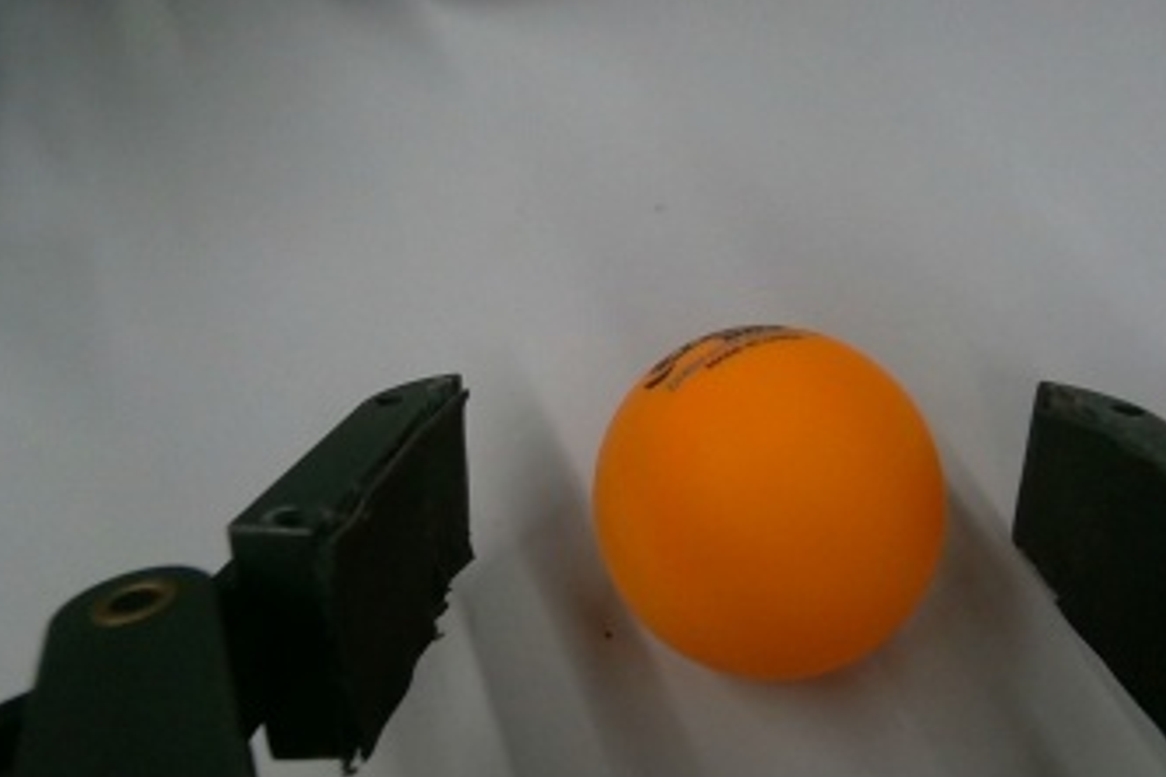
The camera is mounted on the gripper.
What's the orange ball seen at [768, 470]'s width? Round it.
4 centimetres

